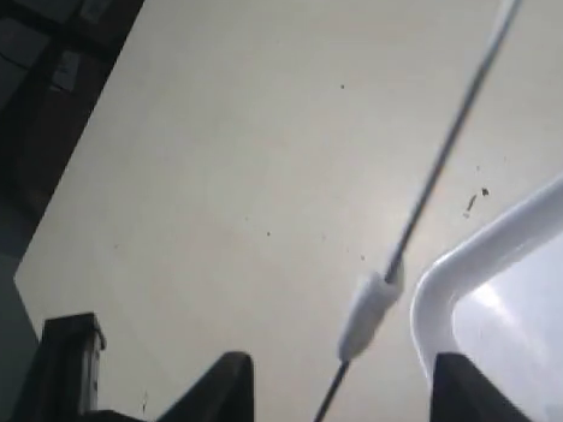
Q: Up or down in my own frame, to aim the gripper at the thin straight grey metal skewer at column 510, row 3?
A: up
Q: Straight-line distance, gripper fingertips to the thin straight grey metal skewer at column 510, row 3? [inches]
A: 9.8
